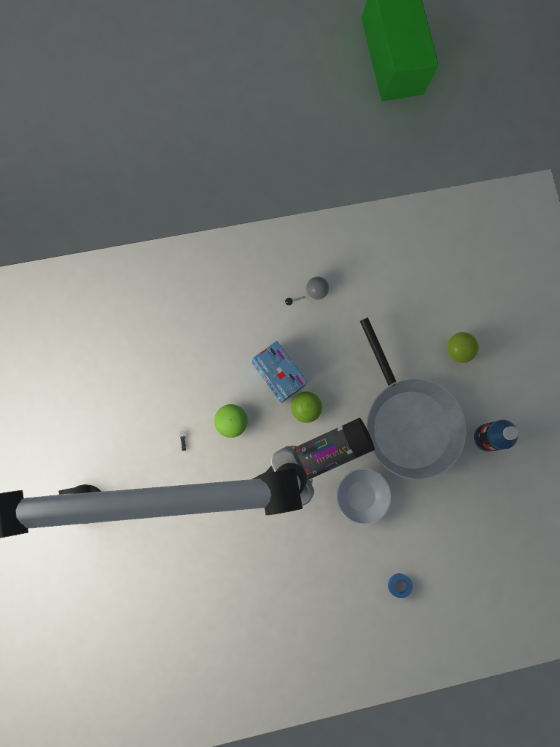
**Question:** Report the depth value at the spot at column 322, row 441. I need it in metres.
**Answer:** Approx. 1.67 m

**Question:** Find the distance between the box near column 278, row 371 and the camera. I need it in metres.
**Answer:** Approx. 1.82 m

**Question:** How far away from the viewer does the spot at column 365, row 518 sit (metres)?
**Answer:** Approx. 1.85 m

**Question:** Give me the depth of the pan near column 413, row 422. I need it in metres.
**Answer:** Approx. 1.91 m

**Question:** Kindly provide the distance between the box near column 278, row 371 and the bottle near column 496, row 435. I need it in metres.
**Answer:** Approx. 0.51 m

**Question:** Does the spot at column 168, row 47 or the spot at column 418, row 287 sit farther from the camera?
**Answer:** The spot at column 168, row 47

